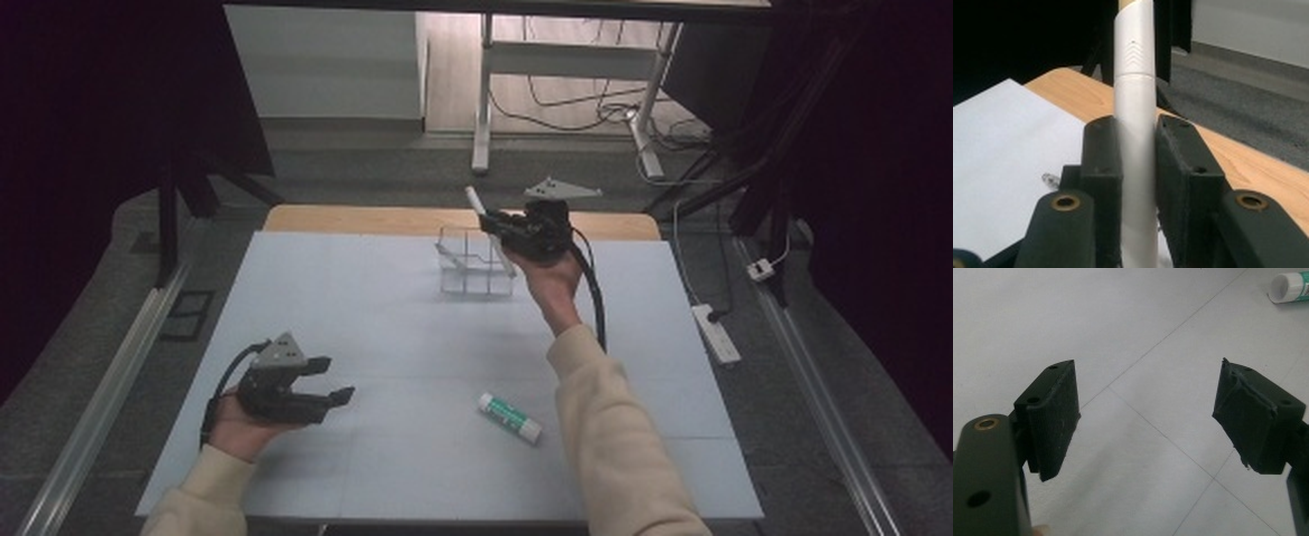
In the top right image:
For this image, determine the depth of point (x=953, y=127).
45.2 cm

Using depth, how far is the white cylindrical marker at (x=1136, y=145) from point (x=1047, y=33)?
109.9 cm

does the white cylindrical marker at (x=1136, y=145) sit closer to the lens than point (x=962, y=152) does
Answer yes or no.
yes

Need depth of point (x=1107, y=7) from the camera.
132.0 cm

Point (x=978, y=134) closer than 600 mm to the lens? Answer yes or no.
yes

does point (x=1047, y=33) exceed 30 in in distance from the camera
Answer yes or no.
yes

